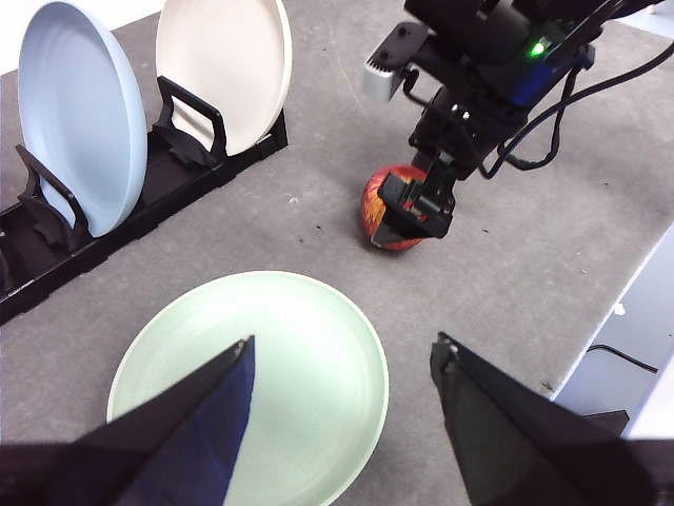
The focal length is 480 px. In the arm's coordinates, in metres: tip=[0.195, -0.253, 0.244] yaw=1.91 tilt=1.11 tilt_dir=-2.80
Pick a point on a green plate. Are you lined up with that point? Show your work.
Green plate: pixel (285, 369)
Spot straight below the gripper: below the picture
Gap right in the picture ~ -0.049 m
Gap up in the picture ~ 0.120 m
Picture right, in the arm's axes = (cos(yaw), sin(yaw)) = (cos(1.91), sin(1.91)) = (-0.333, 0.943)
Picture up, in the arm's axes = (-sin(yaw), cos(yaw)) = (-0.943, -0.333)
Move = gap right * picture right + gap up * picture up = -0.049 * (-0.333, 0.943) + 0.120 * (-0.943, -0.333) = (-0.097, -0.086) m
New position = tip + move = (0.195, -0.253) + (-0.097, -0.086) = (0.098, -0.339) m
Length of the move = sqrt((-0.097)**2 + (-0.086)**2) = 0.130 m
Lined up (within 0.02 m)? 0.130 >= 0.02, so no
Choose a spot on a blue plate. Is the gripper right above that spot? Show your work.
Blue plate: pixel (79, 111)
Spot straight below the gripper: below the picture
Gap right in the picture ~ -0.247 m
Gap up in the picture ~ 0.332 m
Picture right, in the arm's axes = (cos(yaw), sin(yaw)) = (cos(1.91), sin(1.91)) = (-0.333, 0.943)
Picture up, in the arm's axes = (-sin(yaw), cos(yaw)) = (-0.943, -0.333)
Move = gap right * picture right + gap up * picture up = -0.247 * (-0.333, 0.943) + 0.332 * (-0.943, -0.333) = (-0.231, -0.343) m
New position = tip + move = (0.195, -0.253) + (-0.231, -0.343) = (-0.036, -0.596) m
Length of the move = sqrt((-0.231)**2 + (-0.343)**2) = 0.414 m
Lined up (within 0.02 m)? 0.414 >= 0.02, so no
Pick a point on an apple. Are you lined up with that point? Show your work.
Apple: pixel (381, 211)
Spot straight below the gripper: below the picture
Gap right in the picture ~ 0.031 m
Gap up in the picture ~ 0.241 m
Picture right, in the arm's axes = (cos(yaw), sin(yaw)) = (cos(1.91), sin(1.91)) = (-0.333, 0.943)
Picture up, in the arm's axes = (-sin(yaw), cos(yaw)) = (-0.943, -0.333)
Move = gap right * picture right + gap up * picture up = 0.031 * (-0.333, 0.943) + 0.241 * (-0.943, -0.333) = (-0.238, -0.051) m
New position = tip + move = (0.195, -0.253) + (-0.238, -0.051) = (-0.043, -0.304) m
Length of the move = sqrt((-0.238)**2 + (-0.051)**2) = 0.243 m
Lined up (within 0.02 m)? 0.243 >= 0.02, so no
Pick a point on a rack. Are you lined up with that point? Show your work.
Rack: pixel (127, 216)
Spot straight below the gripper: below the picture
Gap right in the picture ~ -0.191 m
Gap up in the picture ~ 0.240 m
Picture right, in the arm's axes = (cos(yaw), sin(yaw)) = (cos(1.91), sin(1.91)) = (-0.333, 0.943)
Picture up, in the arm's axes = (-sin(yaw), cos(yaw)) = (-0.943, -0.333)
Move = gap right * picture right + gap up * picture up = -0.191 * (-0.333, 0.943) + 0.240 * (-0.943, -0.333) = (-0.163, -0.260) m
New position = tip + move = (0.195, -0.253) + (-0.163, -0.260) = (0.032, -0.513) m
Length of the move = sqrt((-0.163)**2 + (-0.260)**2) = 0.307 m
Lined up (within 0.02 m)? 0.307 >= 0.02, so no
